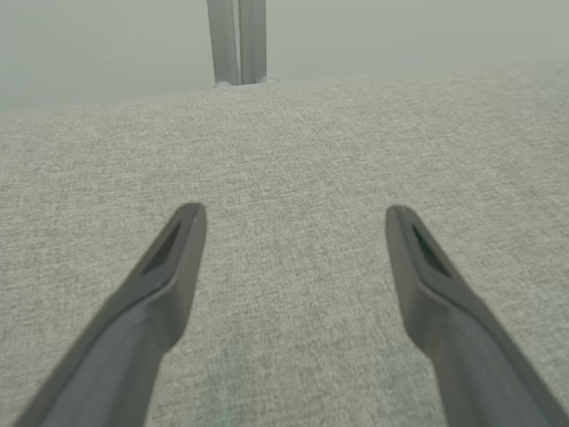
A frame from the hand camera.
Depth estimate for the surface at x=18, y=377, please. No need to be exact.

About 12 cm.

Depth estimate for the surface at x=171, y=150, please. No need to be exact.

About 22 cm.

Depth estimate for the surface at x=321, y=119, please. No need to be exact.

About 25 cm.

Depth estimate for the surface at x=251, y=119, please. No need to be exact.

About 25 cm.

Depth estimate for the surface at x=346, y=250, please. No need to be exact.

About 16 cm.

